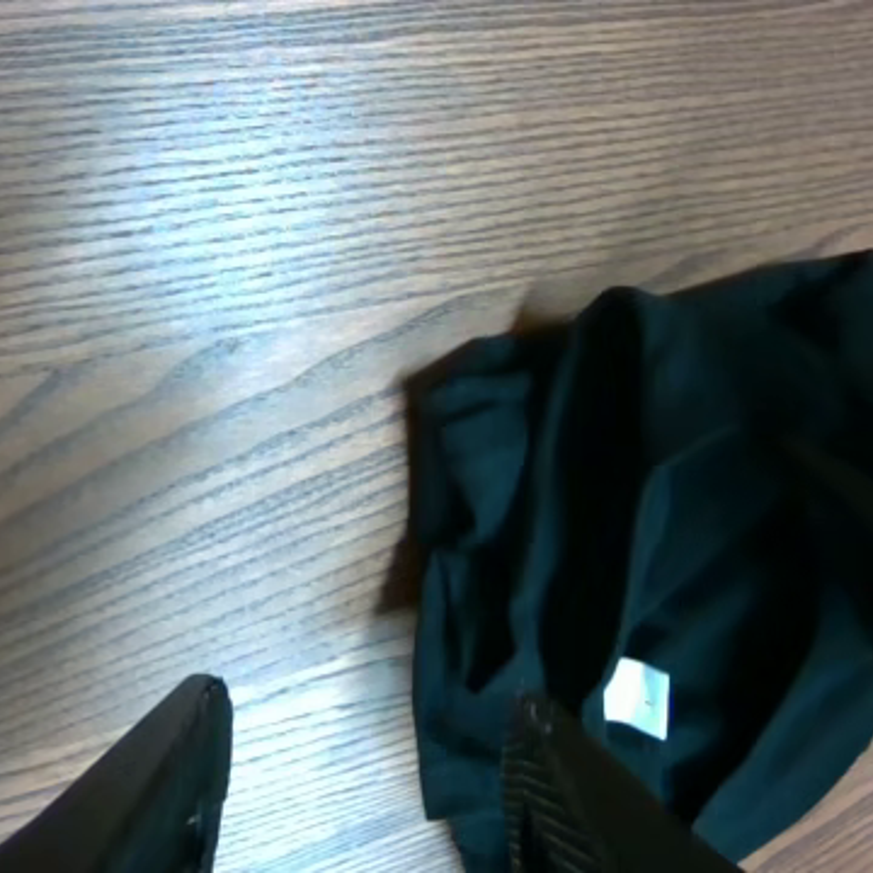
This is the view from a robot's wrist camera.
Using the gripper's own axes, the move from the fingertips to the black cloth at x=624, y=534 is 0.075 m right, 0.056 m down and 0.126 m forward.
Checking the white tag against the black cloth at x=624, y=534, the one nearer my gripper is the black cloth.
